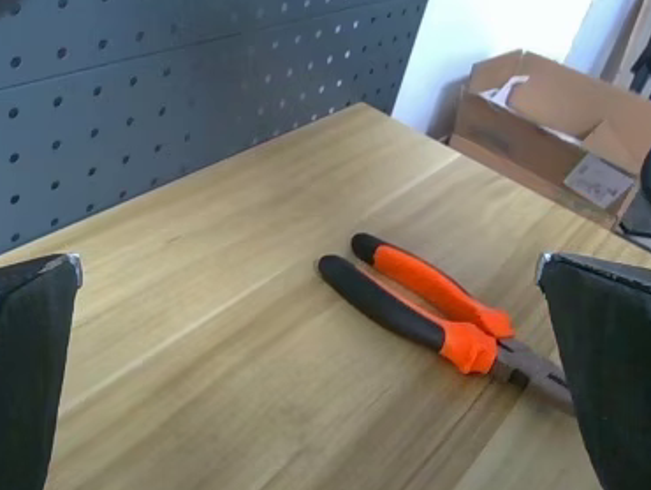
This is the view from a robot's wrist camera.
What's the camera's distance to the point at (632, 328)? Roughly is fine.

approximately 9 cm

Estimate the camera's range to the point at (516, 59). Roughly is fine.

approximately 127 cm

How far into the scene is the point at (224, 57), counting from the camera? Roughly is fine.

approximately 41 cm

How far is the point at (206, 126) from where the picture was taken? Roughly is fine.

approximately 43 cm

